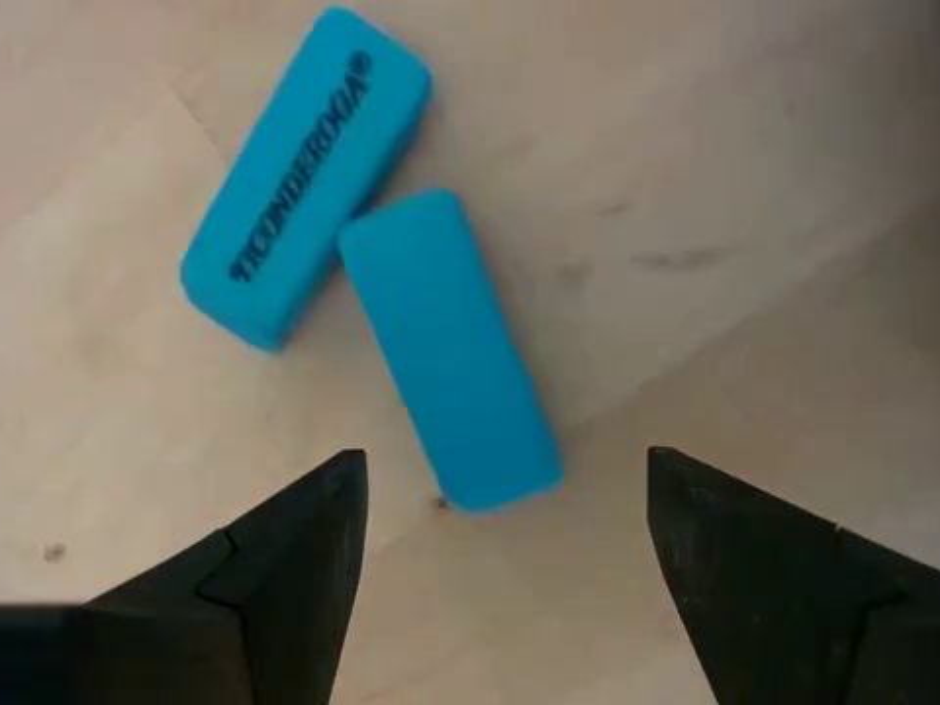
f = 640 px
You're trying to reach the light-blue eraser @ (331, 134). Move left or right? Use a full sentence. To line up with the light-blue eraser @ (331, 134), the gripper must shift left.
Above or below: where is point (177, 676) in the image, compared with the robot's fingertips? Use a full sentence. In the image, point (177, 676) is below the robot's fingertips.
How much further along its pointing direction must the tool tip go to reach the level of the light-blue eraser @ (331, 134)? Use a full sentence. Along where the gripper points, the separation between its tips and the light-blue eraser @ (331, 134) is 9 millimeters.
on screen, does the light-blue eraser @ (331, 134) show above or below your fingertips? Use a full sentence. The light-blue eraser @ (331, 134) appears above the fingertips in the 2D image.
